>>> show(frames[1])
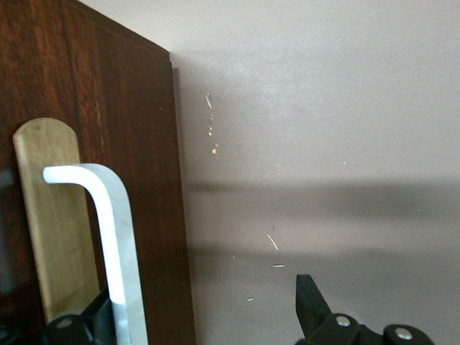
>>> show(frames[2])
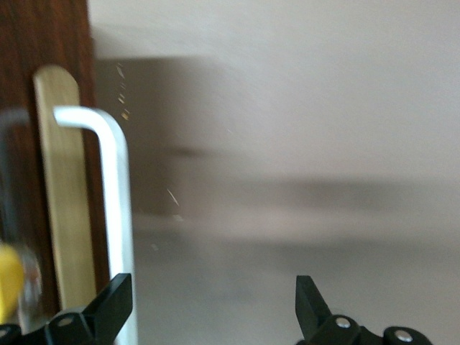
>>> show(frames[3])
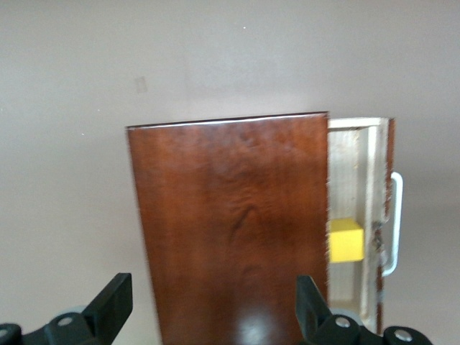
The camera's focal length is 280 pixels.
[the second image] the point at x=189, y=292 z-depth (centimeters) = 33.2
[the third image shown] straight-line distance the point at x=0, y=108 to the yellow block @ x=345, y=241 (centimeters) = 73.1
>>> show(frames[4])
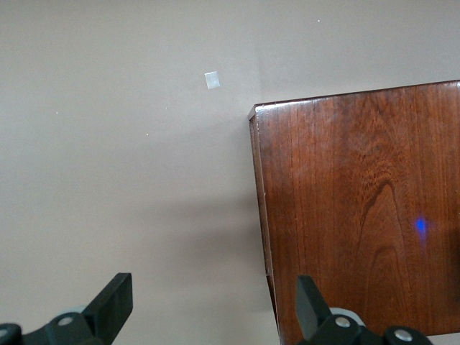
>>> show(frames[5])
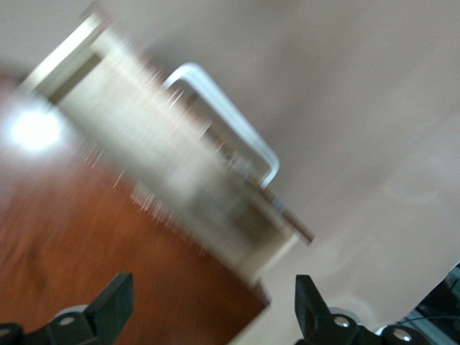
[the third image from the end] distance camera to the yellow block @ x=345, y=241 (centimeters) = 40.9
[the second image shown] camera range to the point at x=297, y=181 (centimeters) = 28.5
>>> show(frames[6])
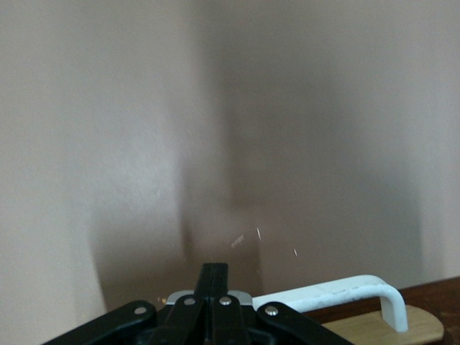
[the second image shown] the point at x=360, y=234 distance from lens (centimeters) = 28.6
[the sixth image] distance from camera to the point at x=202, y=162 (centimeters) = 28.3
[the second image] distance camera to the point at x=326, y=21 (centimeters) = 25.2
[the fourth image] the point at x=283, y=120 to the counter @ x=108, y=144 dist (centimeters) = 37.9
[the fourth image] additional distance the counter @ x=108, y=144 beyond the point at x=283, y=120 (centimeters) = 21.4
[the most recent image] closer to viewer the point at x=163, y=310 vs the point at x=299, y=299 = point at x=163, y=310
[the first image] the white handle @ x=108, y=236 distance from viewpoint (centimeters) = 11.4
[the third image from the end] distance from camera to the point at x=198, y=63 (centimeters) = 53.4
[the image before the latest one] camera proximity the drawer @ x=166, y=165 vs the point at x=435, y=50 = drawer @ x=166, y=165
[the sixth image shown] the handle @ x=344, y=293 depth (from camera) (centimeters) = 15.9
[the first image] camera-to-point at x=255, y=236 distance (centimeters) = 26.6
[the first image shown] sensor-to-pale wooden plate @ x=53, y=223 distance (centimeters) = 12.6
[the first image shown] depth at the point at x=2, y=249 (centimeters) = 11.1
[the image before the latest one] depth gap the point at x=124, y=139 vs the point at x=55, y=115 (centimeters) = 9.8
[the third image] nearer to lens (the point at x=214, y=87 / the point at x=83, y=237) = point at x=214, y=87
